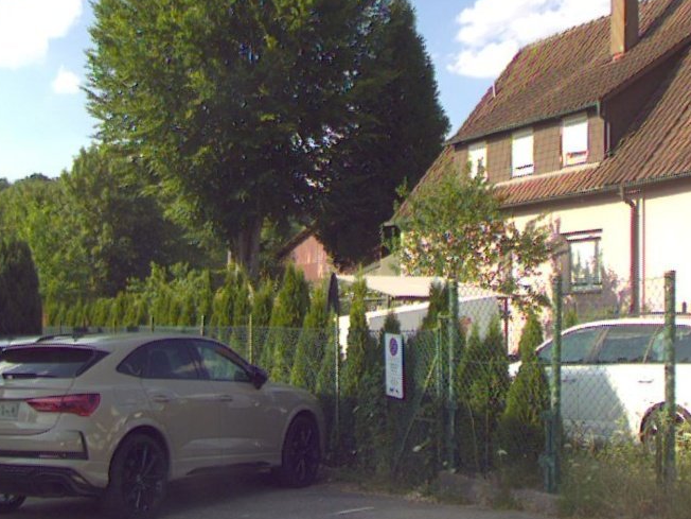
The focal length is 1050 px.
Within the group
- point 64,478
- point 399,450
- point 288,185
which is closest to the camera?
point 64,478

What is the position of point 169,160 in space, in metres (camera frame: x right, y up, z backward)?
(-6.44, 3.41, -37.63)

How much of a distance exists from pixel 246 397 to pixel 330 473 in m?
2.07

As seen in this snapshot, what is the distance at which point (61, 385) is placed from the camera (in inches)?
316

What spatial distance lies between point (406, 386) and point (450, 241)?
1297 centimetres

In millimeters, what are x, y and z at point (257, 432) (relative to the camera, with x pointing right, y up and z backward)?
(-856, -1587, -9939)

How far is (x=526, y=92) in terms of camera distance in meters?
29.7

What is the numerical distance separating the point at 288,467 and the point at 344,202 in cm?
3125

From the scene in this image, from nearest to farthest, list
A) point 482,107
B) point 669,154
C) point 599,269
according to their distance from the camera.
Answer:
point 669,154
point 599,269
point 482,107

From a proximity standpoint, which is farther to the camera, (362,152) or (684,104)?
(362,152)

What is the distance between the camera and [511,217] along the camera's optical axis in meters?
23.2

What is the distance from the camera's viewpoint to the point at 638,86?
24.7m

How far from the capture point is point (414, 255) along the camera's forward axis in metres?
25.0

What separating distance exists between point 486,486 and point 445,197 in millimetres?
14548

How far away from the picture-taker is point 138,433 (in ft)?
27.5

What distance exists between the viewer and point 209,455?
9194mm

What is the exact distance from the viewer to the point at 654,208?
74.5ft

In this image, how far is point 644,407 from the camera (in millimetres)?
10526

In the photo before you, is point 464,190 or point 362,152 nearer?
point 464,190

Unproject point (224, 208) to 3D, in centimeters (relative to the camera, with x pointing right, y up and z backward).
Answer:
(-453, 181, -3857)

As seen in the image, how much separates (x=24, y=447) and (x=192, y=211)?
3101cm

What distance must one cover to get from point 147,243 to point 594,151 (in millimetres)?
56042

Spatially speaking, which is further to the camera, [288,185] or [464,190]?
[288,185]
